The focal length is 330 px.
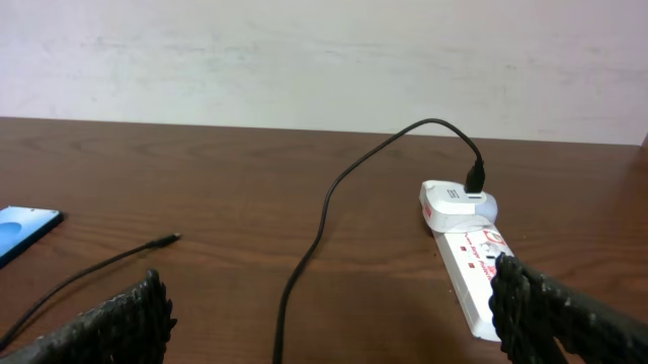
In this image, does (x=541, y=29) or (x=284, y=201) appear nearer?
(x=284, y=201)

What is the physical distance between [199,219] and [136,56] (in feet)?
1.21

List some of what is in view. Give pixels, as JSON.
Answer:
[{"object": "cable", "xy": [315, 243]}]

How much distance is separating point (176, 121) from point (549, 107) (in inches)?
26.89

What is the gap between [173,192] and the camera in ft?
1.42

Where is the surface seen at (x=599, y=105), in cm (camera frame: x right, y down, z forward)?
(48.8, -13.1, 56.8)

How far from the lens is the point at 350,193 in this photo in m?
0.44

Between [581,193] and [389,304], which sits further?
[581,193]

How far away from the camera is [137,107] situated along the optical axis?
617 millimetres

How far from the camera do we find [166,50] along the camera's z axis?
1.840 ft

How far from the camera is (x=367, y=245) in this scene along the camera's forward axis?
35.4cm

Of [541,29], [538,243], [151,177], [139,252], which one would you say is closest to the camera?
[139,252]

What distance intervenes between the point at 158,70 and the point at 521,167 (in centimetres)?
63.4

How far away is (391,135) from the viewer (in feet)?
2.00

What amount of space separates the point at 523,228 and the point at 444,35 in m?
0.33

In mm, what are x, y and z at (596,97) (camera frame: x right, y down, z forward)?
(477, -143, 562)

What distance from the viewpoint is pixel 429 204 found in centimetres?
33.8

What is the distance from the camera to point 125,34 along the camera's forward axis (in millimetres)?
551
